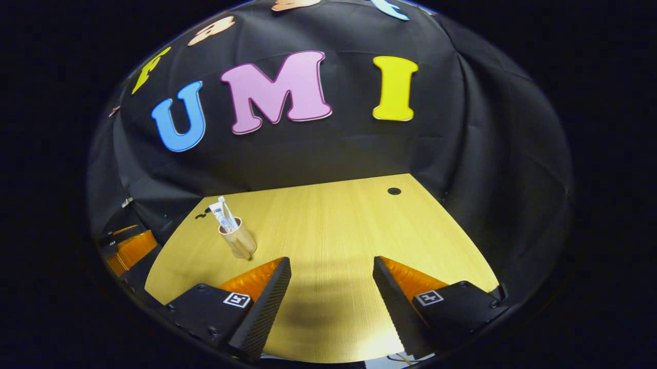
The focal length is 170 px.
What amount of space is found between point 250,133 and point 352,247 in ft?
1.78

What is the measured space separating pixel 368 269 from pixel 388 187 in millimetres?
391

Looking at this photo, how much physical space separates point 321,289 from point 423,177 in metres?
0.68

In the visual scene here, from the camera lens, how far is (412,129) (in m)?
0.54

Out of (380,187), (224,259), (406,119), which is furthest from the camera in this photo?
(380,187)

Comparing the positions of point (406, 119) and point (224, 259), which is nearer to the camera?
point (224, 259)

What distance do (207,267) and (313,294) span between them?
0.34m

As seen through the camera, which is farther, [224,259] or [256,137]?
[256,137]

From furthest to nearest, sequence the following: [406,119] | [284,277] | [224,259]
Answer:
[406,119] > [224,259] > [284,277]

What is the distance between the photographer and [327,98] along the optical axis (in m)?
0.47

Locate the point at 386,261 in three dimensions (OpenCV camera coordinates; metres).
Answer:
(0.050, 0.073, 0.126)

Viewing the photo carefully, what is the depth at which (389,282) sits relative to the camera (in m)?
0.10

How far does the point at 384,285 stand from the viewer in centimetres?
10.3

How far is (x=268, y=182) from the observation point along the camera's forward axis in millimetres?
675

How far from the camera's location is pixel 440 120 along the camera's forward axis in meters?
0.51

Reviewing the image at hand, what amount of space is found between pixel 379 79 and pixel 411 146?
0.32m

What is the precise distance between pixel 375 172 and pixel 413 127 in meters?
0.27

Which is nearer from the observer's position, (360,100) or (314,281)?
(314,281)

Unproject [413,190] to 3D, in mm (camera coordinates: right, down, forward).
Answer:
(332, 7, 585)

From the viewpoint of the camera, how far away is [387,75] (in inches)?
16.09

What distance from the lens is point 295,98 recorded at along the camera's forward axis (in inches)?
18.08

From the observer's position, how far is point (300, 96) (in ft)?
1.49

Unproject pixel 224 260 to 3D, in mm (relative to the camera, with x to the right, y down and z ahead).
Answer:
(-313, 242, 376)
